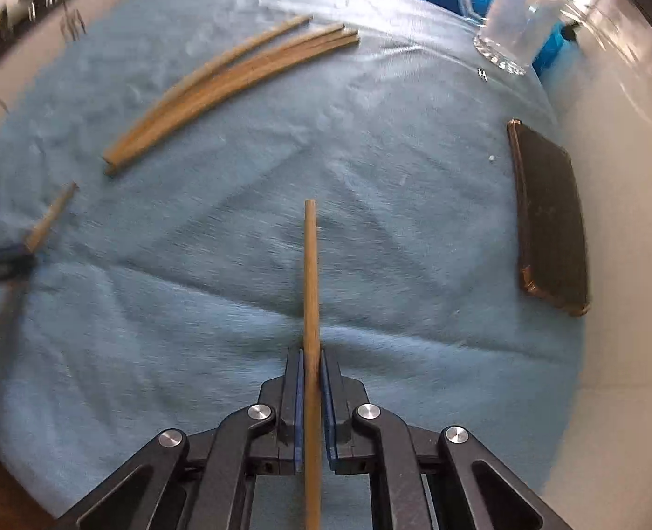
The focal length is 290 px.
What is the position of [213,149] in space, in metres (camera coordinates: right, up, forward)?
(-0.067, 0.071, 0.155)

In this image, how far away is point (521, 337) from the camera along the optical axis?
141 mm

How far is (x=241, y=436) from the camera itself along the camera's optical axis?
0.06 metres

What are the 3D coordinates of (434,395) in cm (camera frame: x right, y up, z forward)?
(5.6, -6.4, 12.7)

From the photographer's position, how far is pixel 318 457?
101mm

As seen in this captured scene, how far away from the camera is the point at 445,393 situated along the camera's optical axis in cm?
12.7

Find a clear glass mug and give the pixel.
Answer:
[517, 29]

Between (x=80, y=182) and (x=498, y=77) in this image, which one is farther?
(x=498, y=77)

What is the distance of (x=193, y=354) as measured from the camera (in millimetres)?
121

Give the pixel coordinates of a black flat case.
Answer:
[549, 219]

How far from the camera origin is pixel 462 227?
6.15 inches

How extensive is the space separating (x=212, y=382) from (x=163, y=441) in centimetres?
6.2

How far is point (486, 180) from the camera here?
0.17 m

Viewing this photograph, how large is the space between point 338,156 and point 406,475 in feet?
0.52

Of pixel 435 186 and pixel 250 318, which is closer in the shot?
pixel 250 318

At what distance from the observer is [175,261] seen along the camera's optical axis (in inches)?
5.23

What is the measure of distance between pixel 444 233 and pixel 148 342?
0.17 meters

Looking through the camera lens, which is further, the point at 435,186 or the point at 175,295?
the point at 435,186

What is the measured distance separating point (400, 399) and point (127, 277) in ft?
0.51
